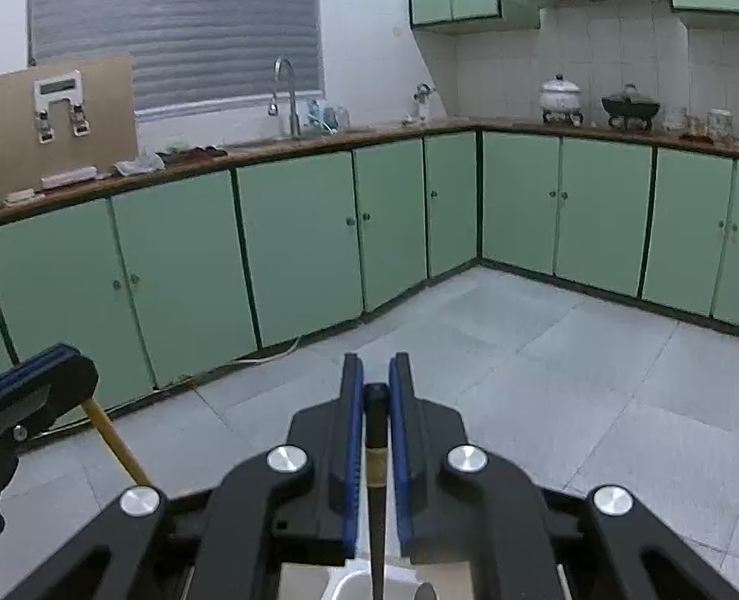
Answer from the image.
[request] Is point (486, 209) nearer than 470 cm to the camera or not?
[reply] Yes
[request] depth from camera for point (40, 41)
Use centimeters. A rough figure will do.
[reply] 129 cm
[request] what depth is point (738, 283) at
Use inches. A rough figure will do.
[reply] 59 in
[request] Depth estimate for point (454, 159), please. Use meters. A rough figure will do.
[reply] 2.21 m
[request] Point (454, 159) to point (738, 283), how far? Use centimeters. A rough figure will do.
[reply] 146 cm
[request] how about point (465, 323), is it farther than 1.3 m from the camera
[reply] Yes
